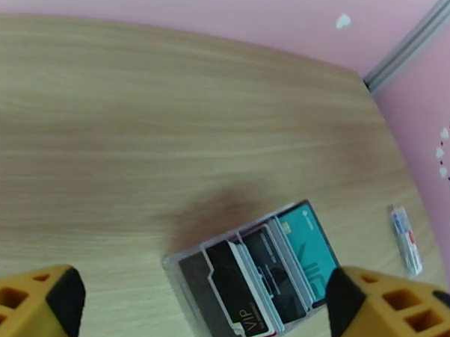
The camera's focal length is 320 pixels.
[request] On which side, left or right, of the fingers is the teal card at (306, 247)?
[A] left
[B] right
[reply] B
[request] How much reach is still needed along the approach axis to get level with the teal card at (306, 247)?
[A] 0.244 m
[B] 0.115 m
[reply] B
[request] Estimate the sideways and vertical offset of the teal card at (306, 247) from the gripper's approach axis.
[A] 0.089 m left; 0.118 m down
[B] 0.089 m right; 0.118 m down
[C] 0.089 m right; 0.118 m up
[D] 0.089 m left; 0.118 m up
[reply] B
